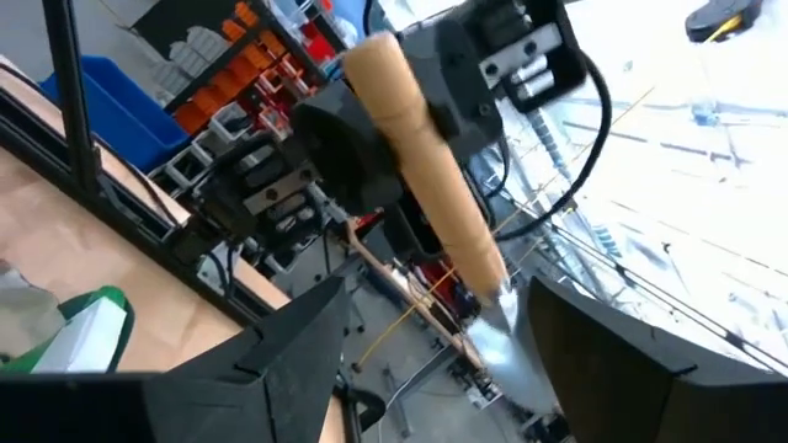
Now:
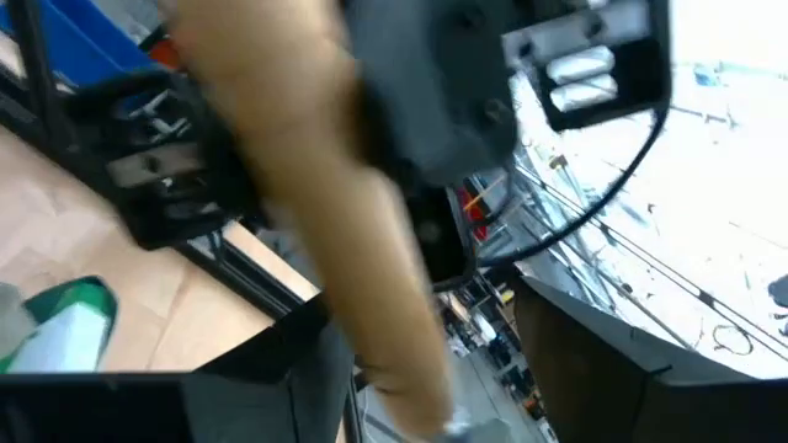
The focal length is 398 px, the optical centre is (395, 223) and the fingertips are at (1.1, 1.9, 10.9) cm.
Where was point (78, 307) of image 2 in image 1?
[102, 300]
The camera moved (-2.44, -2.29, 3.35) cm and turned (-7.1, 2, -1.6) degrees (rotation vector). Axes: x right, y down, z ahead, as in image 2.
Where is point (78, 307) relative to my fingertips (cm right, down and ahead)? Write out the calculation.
Match in image 1: (102, 300)
Lens distortion: small
Corrected for the turn = (102, 300) rotated by (7.1, -2, 1.6) degrees = (83, 243)
Parallax in y = 243 - 307 = -64 px
Pixels from centre = 243 - 223 = 20 px
Depth = (focal length × move down - pixels from centre × move ahead) / parallax = (398 × (-2.29) - 20 × 3.35) / (-64) = (-911.42 - 67) / (-64) = -978.42 / (-64) = 15.3 cm
Right of the camera ≈ -12.4 cm
Down from the camera ≈ 3.2 cm
Offset = (right, down, depth) - fingertips = (-12.4, 3.2, 15.3) - (1.1, 1.9, 10.9) = (-13.5, 1.3, 4.4) cm
Between the fingers? no
